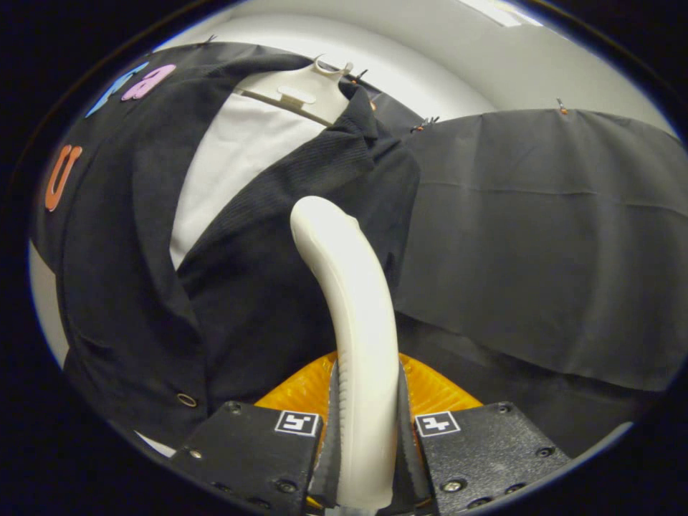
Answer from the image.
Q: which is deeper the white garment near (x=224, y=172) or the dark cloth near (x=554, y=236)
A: the dark cloth
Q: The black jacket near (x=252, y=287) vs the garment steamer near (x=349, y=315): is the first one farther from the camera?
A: yep
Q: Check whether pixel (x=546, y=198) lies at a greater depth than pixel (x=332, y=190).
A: yep
